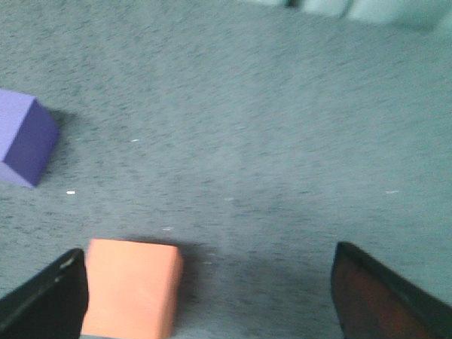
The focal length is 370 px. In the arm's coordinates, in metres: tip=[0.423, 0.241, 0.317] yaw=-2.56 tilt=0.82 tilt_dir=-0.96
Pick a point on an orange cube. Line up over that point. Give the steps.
Orange cube: pixel (132, 276)
Where the gripper would land: (226, 323)
Gap right in the picture: about -0.060 m
Gap up in the picture: about 0.025 m
Picture right, in the arm's axes = (cos(yaw), sin(yaw)) = (cos(-2.56), sin(-2.56)) = (-0.836, -0.549)
Picture up, in the arm's axes = (-sin(yaw), cos(yaw)) = (0.549, -0.836)
Move = gap right * picture right + gap up * picture up = -0.060 * (-0.836, -0.549) + 0.025 * (0.549, -0.836) = (0.064, 0.012) m
Target = tip + move = (0.423, 0.241) + (0.064, 0.012) = (0.487, 0.253) m
Distance to move = sqrt(0.064^2 + 0.012^2) = 0.065 m
Already lined up (within 0.02 m)? 0.065 >= 0.02, so no
